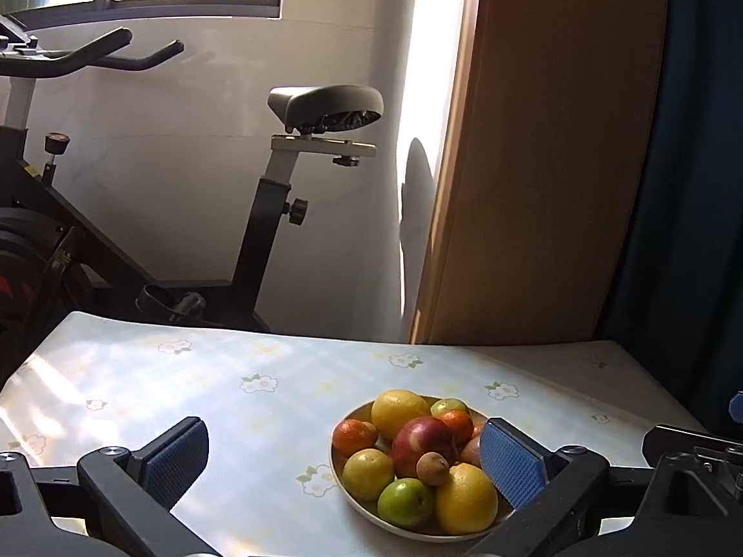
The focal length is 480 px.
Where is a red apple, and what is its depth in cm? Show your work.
Location: (427, 433)
Edges: (391, 457), (453, 433)
Size in pixels = sqrt((453 - 391)^2 + (457 - 433)^2) = 66 px
Physical size: about 5.8 cm
Distance = focal length * physical size / size in pixels = 480 * 5.8 / 66 = 42.2 cm
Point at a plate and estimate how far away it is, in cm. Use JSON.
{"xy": [427, 532], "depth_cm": 36.9}
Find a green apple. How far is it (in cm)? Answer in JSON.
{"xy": [406, 500], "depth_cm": 36.4}
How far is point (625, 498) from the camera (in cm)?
8.2
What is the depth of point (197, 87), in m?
1.048
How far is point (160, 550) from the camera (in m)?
0.061
